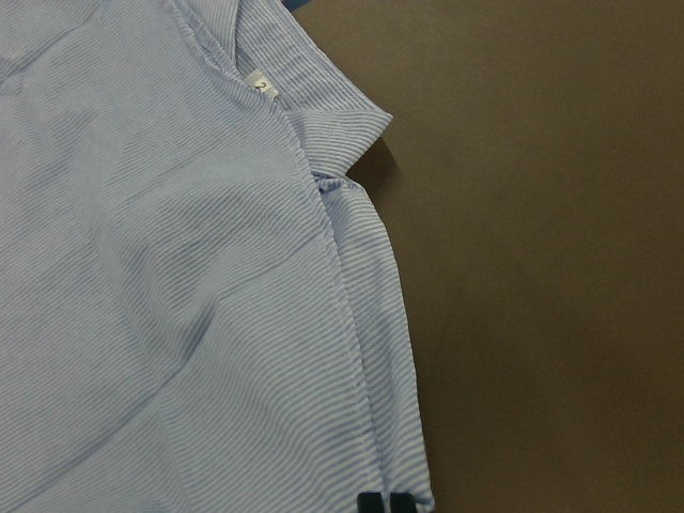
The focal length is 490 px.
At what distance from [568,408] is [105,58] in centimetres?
32.9

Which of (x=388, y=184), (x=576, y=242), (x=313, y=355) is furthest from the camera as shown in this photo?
(x=388, y=184)

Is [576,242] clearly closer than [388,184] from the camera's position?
Yes

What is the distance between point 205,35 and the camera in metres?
0.29

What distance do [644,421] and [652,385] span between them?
0.02 metres

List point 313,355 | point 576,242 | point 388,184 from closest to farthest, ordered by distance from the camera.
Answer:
point 313,355 < point 576,242 < point 388,184

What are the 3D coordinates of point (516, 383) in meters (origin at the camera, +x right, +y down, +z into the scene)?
(0.085, 0.063, 0.244)

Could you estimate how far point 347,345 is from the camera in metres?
0.22

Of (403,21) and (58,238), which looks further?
(403,21)

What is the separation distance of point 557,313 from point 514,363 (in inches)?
1.31

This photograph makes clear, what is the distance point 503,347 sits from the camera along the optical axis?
248 mm

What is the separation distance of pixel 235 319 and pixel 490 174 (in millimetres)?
154

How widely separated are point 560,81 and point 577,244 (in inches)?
3.62

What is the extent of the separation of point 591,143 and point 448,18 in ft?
0.36

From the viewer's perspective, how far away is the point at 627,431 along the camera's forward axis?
230 mm

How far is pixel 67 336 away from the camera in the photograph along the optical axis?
0.841 ft

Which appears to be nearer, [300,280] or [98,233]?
[300,280]

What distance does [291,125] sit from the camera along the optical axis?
259 millimetres

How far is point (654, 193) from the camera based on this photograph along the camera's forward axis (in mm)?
252

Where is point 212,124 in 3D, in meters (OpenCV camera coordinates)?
(-0.071, -0.071, 0.269)

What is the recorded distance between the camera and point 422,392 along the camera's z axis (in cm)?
25.1

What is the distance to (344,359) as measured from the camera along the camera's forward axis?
0.22 m

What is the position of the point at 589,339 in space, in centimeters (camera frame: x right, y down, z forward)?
(12.1, 4.1, 24.2)
